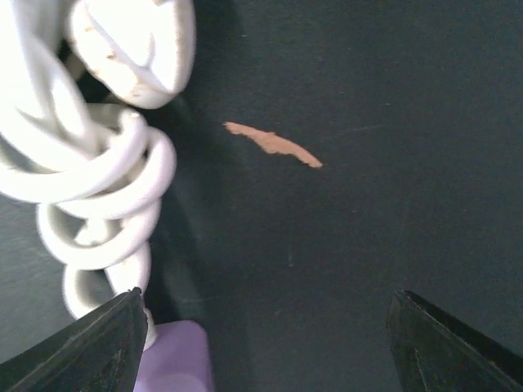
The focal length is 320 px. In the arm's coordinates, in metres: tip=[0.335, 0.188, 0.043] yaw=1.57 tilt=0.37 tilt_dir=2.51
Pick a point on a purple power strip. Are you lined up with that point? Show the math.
Purple power strip: pixel (175, 363)
Going straight down, the gripper lands at: (247, 264)
Offset right in the image ≈ -0.029 m
Offset up in the image ≈ -0.024 m
Image right, in the arm's axes = (cos(yaw), sin(yaw)) = (cos(1.57), sin(1.57)) = (0.001, 1.000)
Image up, in the arm's axes = (-sin(yaw), cos(yaw)) = (-1.000, 0.001)
Move = offset right * image right + offset up * image up = -0.029 * (0.001, 1.000) + (-0.024) * (-1.000, 0.001) = (0.024, -0.029) m
Target = tip + move = (0.335, 0.188) + (0.024, -0.029) = (0.359, 0.159) m
Distance to move = sqrt(0.024^2 + (-0.029)^2) = 0.038 m
Lined up (within 0.02 m)? 0.038 >= 0.02, so no
